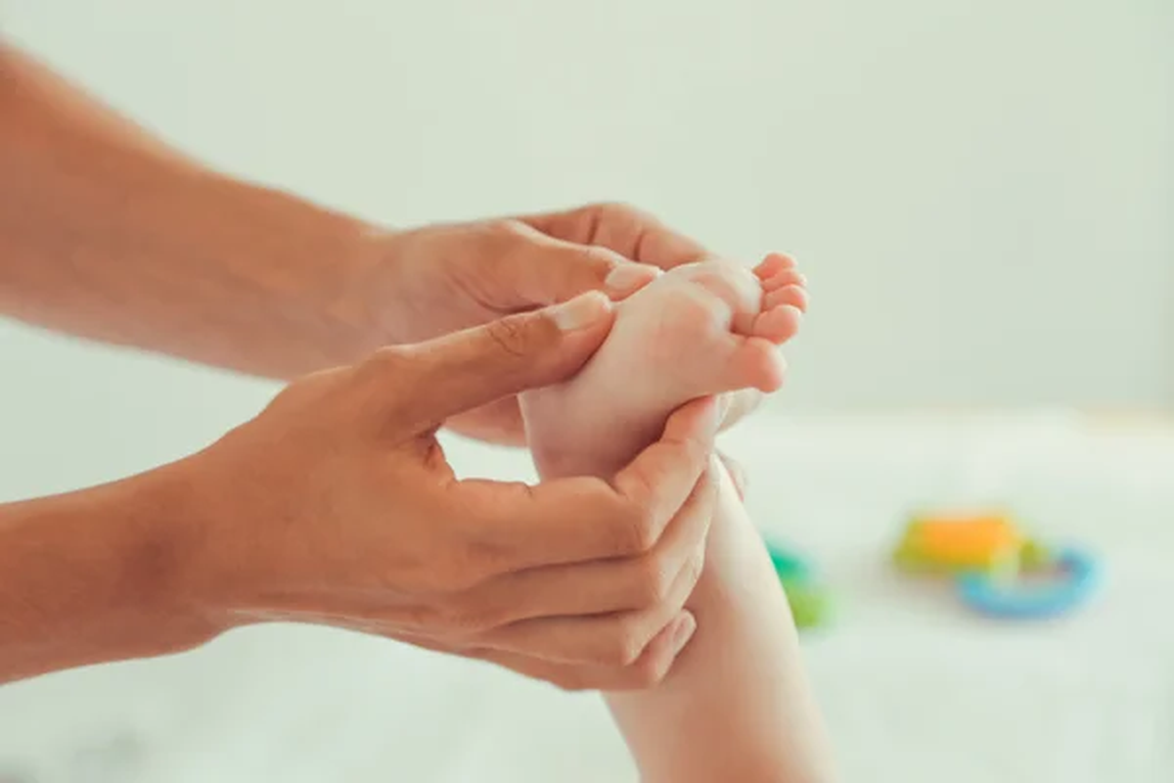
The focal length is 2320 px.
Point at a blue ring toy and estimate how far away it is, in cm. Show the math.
Location: (1034, 596)
Edges: (965, 601), (1100, 578)
Apparent size = sqrt((1100 - 965)^2 + (601 - 578)^2) = 137 px
Physical size: about 7.5 cm
Depth = focal length * physical size / apparent size = 2320 * 7.5 / 137 = 127.0 cm
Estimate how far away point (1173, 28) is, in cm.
170.3
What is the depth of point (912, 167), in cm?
174.5
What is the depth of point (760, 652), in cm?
101.3
